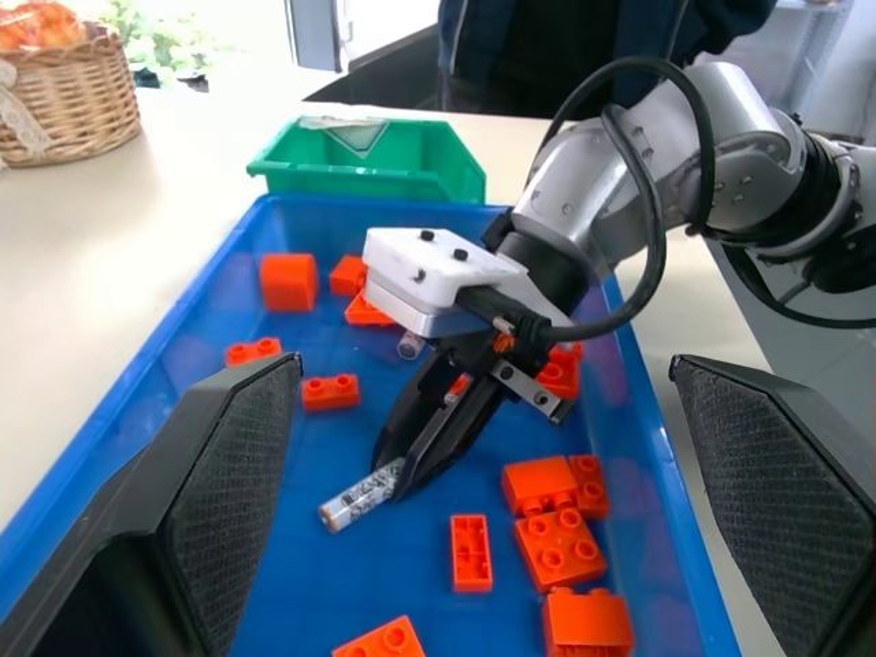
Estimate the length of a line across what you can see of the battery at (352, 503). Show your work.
True size ≈ 3.9 cm
Endpoints: (323, 522), (398, 475)
Size in the image = √((398 - 323)² + (522 - 475)²) = 89 px
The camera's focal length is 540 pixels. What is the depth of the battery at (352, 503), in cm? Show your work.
Depth = focal length · true size / size in the image = 540 · 3.9 / 89 = 23.7 cm
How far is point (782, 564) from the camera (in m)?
0.07
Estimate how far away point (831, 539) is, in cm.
6.0
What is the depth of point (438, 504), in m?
0.25
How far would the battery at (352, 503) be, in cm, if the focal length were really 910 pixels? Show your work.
Depth = focal length · true size / size in the image = 910 · 3.9 / 89 = 39.9 cm
